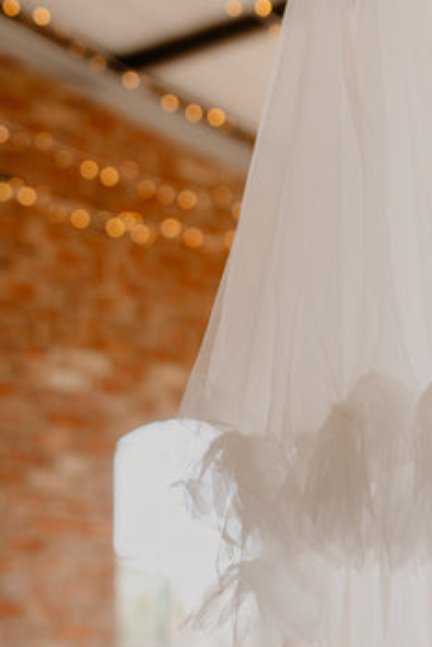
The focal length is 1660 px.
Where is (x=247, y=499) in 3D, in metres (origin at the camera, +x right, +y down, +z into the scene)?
(0.04, 0.25, 2.35)

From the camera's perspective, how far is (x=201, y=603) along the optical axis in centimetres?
241

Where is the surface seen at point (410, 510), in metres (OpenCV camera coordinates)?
(0.27, 0.26, 2.25)

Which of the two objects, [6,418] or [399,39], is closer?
[399,39]

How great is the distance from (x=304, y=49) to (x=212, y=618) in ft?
2.92

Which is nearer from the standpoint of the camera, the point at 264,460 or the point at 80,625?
the point at 264,460

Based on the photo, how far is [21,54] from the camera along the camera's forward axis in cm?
661

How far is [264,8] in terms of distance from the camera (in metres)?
6.02

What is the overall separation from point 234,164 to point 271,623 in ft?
16.8

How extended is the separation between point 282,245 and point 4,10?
165 inches

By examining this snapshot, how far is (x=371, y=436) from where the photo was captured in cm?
227

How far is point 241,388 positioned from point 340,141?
40 centimetres

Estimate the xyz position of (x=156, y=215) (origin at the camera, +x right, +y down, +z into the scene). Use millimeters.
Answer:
(-248, -452, 7014)

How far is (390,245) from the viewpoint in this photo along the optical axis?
2410mm

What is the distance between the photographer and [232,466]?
2.36m

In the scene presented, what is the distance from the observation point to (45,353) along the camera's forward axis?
6508mm

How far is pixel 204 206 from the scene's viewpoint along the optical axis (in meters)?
7.24

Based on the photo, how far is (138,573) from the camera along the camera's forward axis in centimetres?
674

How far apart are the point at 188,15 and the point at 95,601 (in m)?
2.28

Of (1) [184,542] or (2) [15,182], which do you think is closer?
(1) [184,542]

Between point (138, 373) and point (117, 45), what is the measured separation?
1.33 metres
